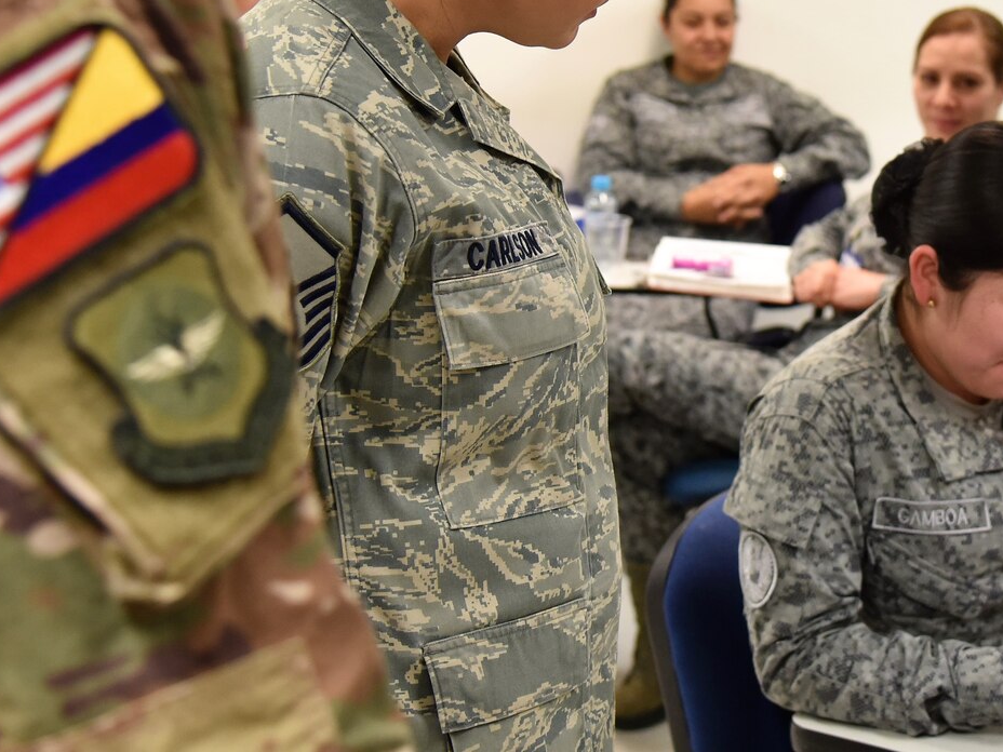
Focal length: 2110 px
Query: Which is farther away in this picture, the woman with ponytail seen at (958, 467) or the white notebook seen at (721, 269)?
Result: the white notebook
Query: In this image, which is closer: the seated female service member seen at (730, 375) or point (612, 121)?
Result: the seated female service member seen at (730, 375)
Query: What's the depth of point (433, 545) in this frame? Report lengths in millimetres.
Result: around 1650 mm
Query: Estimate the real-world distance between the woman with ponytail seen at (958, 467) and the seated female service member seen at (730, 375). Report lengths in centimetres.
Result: around 110.1 cm
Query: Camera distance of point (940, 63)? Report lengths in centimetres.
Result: around 352.9 cm
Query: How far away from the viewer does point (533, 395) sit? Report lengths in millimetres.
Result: around 1687 mm
